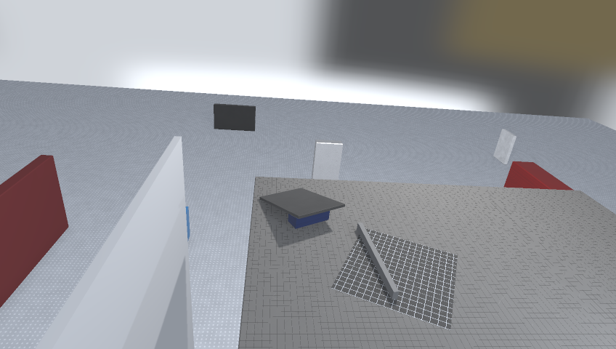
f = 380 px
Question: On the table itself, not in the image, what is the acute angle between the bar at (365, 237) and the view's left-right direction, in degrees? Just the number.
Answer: 80

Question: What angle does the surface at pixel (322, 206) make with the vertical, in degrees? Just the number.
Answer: 76

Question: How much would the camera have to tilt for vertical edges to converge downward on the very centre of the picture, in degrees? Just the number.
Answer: 64

